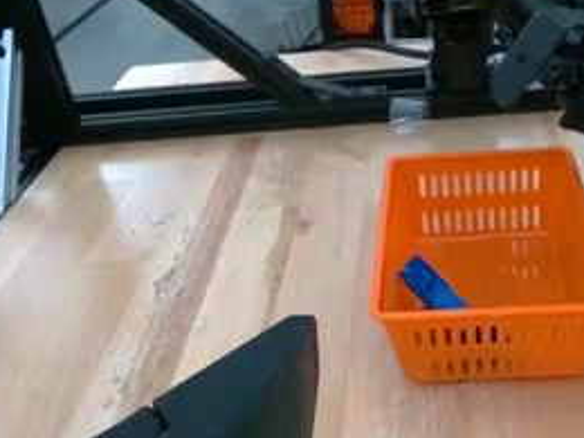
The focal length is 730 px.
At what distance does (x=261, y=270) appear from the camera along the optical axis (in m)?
0.47

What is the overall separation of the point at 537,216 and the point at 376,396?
167 millimetres

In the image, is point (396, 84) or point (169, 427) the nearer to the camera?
point (169, 427)

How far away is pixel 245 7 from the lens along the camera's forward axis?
10.375ft

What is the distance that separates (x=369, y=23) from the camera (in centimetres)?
254.9

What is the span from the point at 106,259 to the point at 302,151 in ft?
0.58

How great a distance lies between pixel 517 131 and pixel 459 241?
15.5 centimetres

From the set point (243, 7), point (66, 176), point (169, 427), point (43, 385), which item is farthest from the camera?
point (243, 7)

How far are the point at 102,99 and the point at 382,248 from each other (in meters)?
0.42

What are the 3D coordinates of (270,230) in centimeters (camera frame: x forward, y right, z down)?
(50.3, -1.2, 0.8)

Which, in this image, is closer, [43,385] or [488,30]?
[43,385]

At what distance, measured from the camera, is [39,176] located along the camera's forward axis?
0.63 m

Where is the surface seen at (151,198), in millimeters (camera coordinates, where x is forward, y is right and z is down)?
(568, -102, -15)

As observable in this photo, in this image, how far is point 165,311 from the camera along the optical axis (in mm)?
448

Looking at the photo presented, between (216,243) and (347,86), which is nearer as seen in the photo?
(216,243)

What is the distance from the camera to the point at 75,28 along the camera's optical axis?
3.41m

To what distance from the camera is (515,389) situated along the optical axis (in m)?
0.34

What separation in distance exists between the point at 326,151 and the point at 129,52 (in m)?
2.63

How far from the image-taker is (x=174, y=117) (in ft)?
2.13

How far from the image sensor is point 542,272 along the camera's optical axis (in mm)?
415

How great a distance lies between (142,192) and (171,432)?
1.702ft

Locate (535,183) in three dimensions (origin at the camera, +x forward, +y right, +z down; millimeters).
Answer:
(434, 153, -23)

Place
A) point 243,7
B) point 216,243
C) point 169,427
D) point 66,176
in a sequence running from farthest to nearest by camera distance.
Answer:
point 243,7 > point 66,176 > point 216,243 > point 169,427
